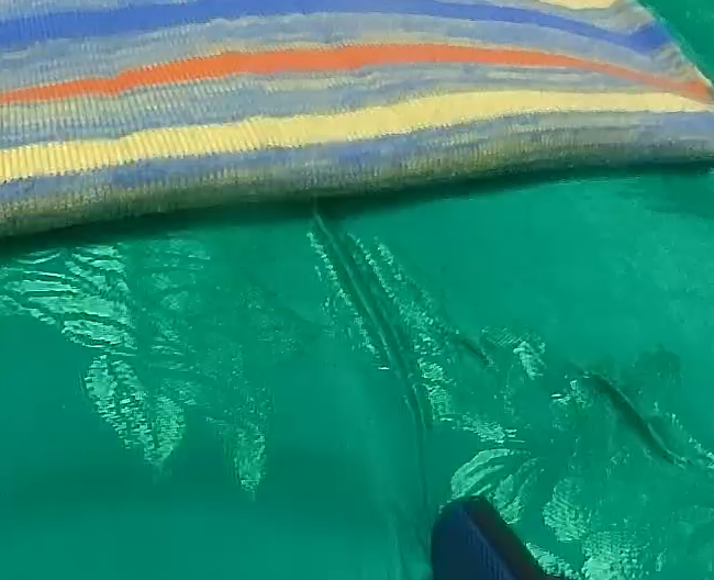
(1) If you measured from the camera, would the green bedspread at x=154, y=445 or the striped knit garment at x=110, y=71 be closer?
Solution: The green bedspread
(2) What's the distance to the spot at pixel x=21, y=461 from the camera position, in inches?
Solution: 4 in
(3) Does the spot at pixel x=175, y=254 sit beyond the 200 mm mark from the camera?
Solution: No
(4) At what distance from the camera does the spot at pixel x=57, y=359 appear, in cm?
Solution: 10 cm
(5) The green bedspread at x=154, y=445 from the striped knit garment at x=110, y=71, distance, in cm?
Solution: 9 cm
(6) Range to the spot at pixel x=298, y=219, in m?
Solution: 0.14 m
